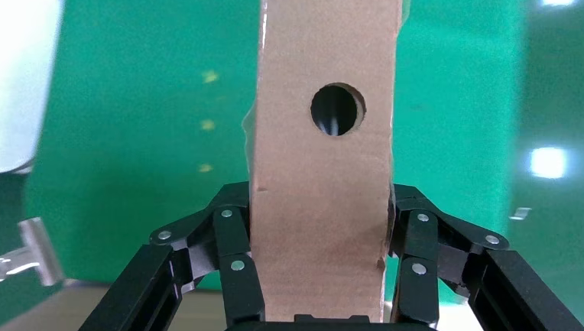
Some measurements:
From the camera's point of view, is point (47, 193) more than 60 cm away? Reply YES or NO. NO
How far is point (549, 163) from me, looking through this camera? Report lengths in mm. Its depth is about 465 mm.
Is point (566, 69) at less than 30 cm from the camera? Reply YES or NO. NO
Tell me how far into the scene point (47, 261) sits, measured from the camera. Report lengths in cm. 37.7 cm or so.
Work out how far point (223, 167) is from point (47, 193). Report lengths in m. About 0.211 m apart.
